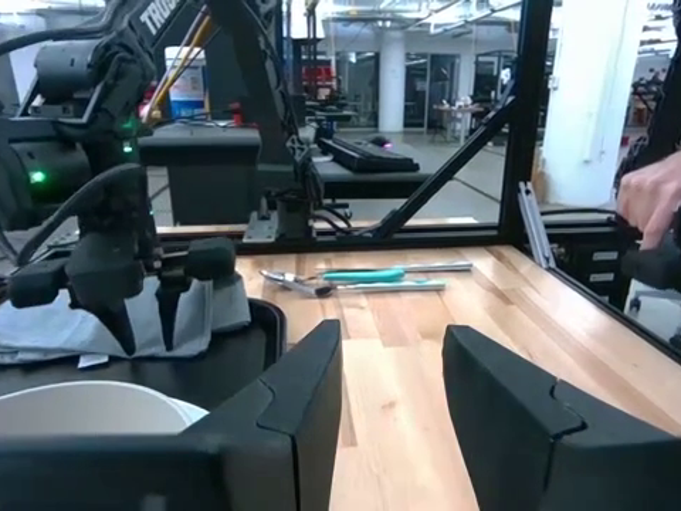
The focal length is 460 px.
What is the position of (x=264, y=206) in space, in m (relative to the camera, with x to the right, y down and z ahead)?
(-0.127, -0.082, 0.777)

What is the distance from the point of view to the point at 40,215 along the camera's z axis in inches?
13.19

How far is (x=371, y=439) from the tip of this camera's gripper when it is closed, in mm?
268

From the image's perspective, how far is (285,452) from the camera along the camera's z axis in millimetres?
56

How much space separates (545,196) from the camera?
366.2 centimetres

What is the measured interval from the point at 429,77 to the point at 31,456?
185.61 inches

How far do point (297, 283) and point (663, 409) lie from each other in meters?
0.404

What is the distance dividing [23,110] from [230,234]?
0.425 m

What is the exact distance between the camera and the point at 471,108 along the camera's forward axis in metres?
4.264

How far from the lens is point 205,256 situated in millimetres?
434

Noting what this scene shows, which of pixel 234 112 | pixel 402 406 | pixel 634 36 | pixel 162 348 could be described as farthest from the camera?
pixel 634 36

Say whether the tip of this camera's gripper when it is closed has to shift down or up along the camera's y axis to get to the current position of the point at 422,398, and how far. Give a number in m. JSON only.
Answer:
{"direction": "down", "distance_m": 0.102}

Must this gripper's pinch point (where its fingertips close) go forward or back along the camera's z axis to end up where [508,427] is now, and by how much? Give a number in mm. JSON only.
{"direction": "back", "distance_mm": 39}

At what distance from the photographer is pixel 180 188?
3.268 ft

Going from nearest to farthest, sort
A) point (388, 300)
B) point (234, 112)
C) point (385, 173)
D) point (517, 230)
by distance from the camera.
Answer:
point (388, 300) < point (517, 230) < point (385, 173) < point (234, 112)

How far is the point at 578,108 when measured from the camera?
3.320m

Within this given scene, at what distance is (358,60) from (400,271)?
409.2cm

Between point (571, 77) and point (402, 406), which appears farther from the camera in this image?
point (571, 77)

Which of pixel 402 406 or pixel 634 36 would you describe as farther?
pixel 634 36

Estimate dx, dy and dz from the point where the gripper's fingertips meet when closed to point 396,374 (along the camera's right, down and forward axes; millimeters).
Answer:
(39, 90, 315)

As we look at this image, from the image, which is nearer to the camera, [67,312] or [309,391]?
[309,391]

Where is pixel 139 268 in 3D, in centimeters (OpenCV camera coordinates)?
(-16.3, 1.1, 37.5)

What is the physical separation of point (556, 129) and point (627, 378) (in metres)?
3.536

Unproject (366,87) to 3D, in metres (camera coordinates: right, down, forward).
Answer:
(0.251, -1.596, 4.367)

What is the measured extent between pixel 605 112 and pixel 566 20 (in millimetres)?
720

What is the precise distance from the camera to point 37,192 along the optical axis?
0.328m

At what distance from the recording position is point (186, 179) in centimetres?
97.2
